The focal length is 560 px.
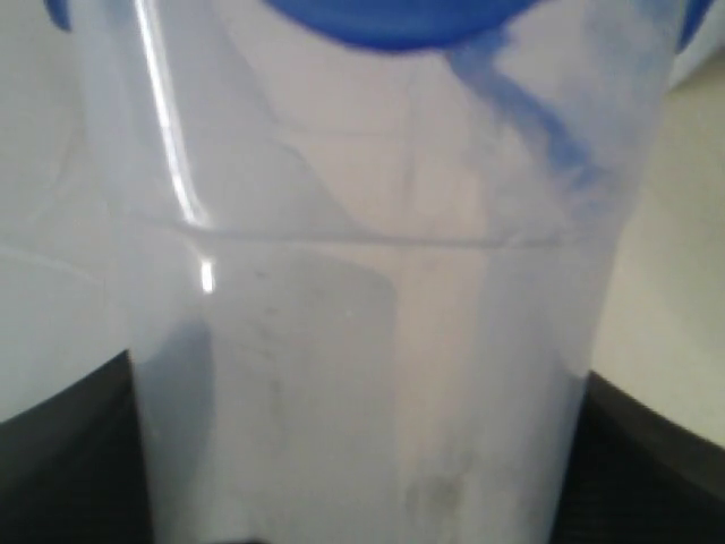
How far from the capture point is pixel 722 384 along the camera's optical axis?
0.211m

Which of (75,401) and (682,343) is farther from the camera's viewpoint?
(682,343)

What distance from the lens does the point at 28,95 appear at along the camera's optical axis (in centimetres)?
40.5

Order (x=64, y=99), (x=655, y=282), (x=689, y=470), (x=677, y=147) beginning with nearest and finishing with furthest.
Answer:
(x=689, y=470) < (x=677, y=147) < (x=655, y=282) < (x=64, y=99)

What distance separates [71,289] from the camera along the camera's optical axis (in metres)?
0.369

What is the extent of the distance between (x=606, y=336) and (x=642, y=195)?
3.18 inches

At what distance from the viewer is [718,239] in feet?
0.593

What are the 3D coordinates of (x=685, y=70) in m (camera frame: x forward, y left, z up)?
(0.161, -0.093, 0.050)

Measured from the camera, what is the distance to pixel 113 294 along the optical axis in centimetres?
37.3

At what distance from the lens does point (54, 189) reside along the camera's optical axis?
0.387 metres

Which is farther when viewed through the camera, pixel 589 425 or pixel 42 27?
pixel 42 27

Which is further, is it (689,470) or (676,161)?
(676,161)

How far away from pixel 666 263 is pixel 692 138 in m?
0.052

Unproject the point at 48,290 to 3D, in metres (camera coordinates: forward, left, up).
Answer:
(0.365, 0.202, -0.028)

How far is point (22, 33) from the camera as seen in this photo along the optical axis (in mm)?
419

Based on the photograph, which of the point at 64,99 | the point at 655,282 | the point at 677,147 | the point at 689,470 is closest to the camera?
the point at 689,470

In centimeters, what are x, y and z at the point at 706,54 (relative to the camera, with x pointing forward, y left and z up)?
(15.3, -9.4, 5.2)

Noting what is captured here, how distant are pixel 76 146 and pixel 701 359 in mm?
397

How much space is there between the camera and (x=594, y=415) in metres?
0.088

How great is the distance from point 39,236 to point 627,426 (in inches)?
15.31

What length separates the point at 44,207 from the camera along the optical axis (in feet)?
1.253
